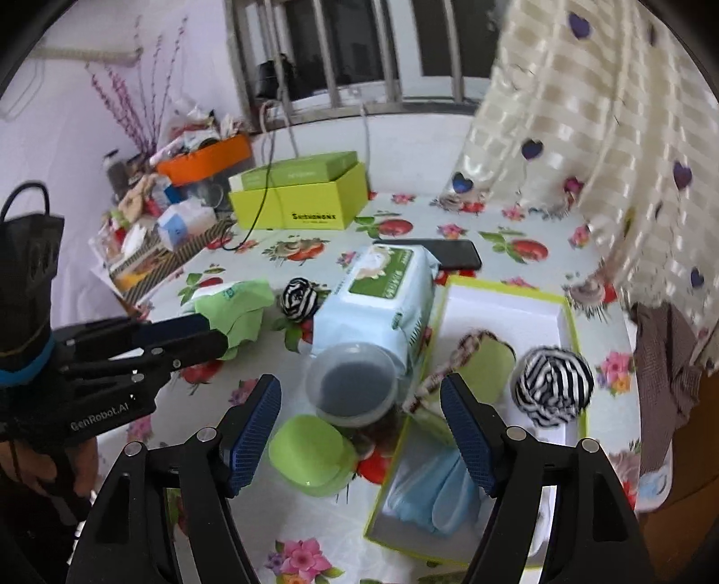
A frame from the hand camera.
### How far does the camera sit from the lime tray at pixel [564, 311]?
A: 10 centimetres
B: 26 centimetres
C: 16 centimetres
B

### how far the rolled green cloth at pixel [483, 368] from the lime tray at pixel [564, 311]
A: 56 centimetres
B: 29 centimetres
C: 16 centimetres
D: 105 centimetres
C

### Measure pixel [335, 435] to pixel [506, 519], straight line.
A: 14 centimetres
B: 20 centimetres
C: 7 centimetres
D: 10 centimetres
A

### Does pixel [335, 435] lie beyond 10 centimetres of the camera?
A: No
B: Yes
B

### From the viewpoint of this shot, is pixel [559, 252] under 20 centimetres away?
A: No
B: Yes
A

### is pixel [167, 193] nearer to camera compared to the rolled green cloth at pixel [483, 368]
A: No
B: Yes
A

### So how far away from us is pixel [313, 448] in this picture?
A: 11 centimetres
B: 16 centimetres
B

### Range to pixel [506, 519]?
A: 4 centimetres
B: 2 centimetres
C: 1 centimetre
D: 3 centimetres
A

